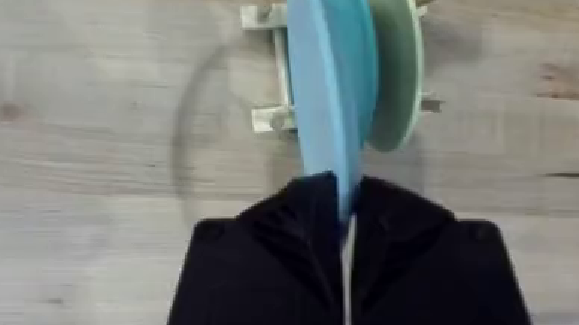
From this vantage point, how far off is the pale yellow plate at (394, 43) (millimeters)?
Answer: That's 286 millimeters.
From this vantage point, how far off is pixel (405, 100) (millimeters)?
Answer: That's 281 millimeters.
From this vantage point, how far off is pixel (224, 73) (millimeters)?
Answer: That's 375 millimeters.
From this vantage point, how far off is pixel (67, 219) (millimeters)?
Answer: That's 381 millimeters.
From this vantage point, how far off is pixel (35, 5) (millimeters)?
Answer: That's 361 millimeters.
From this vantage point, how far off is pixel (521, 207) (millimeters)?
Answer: That's 405 millimeters.
